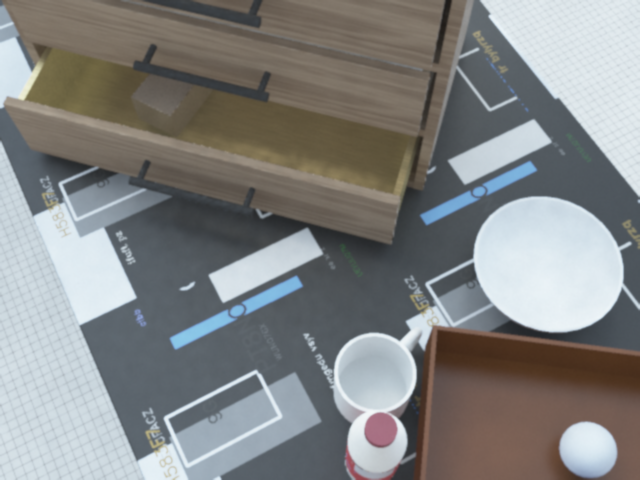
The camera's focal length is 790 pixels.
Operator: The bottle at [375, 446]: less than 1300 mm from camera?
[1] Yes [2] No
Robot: 1
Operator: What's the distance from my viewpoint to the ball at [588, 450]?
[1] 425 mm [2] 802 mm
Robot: 2
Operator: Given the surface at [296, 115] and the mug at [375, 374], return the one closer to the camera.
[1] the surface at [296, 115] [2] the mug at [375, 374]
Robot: 2
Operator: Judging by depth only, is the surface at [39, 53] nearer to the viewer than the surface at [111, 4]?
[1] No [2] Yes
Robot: 1
